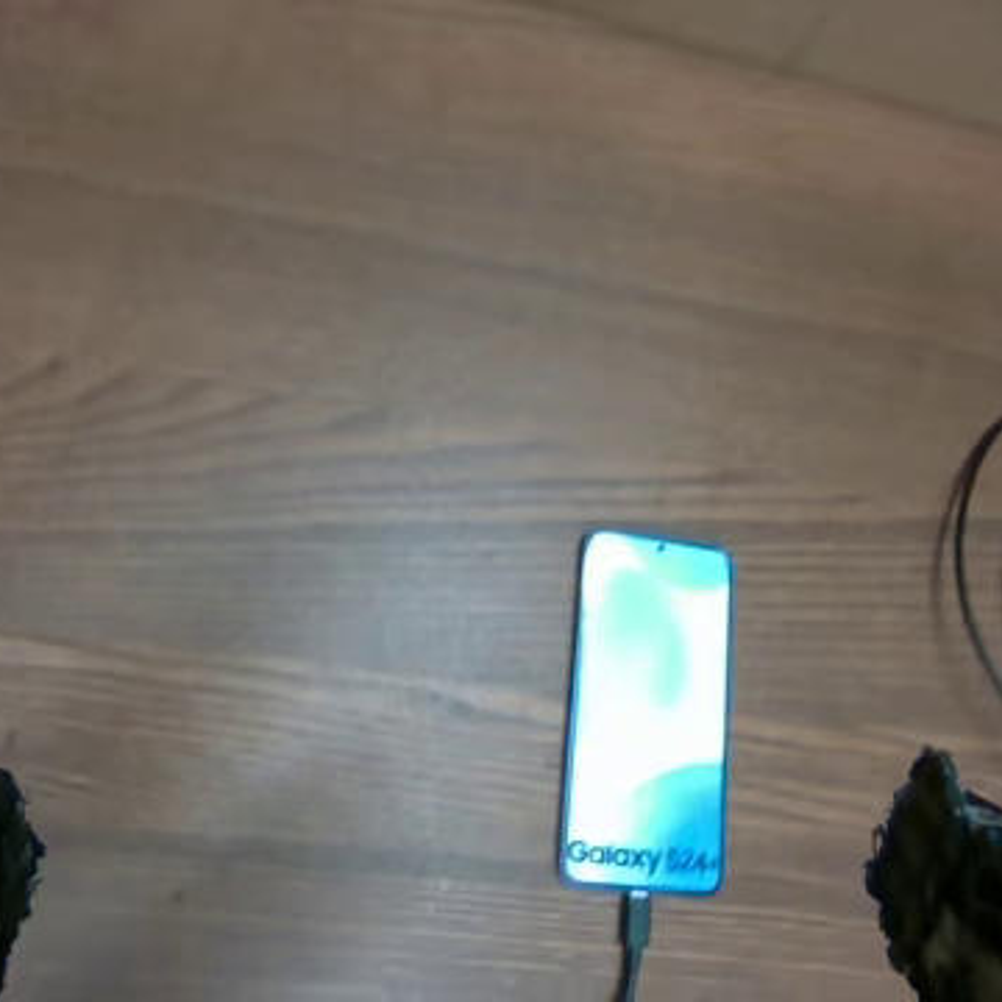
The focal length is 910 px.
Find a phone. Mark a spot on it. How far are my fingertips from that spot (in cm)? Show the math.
Where the fingertips would meet: pixel (463, 822), depth ≈ 9.5 cm
Phone: pixel (647, 747), depth ≈ 41.0 cm
Forward = object depth - fingertip depth = 41.0 - 9.5 = 31.5 cm
Right of the fingertips ≈ 8.0 cm
Down from the fingertips ≈ 7.7 cm
Total distance = √(forward² + right² + down²) = √(31.5² + 8.0² + 7.7²) = 33.4 cm
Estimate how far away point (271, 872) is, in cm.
36.9
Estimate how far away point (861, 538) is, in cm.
47.1
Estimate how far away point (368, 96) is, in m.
0.469
